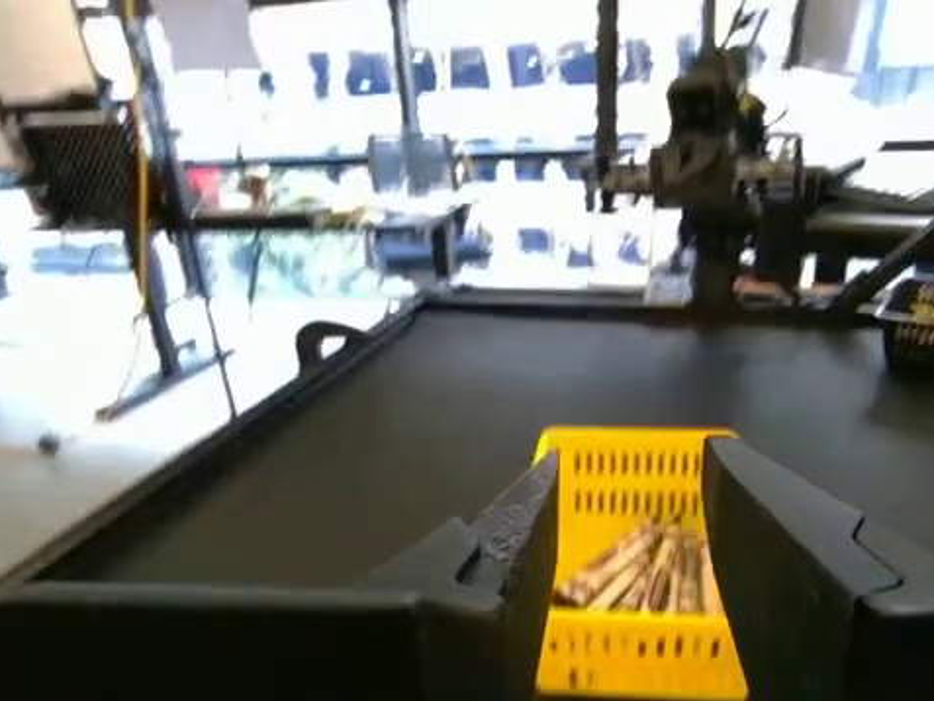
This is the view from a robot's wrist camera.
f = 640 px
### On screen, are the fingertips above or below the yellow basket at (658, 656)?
Above

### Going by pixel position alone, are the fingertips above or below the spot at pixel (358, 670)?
Above

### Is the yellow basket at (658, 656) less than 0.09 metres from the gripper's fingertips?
Nope

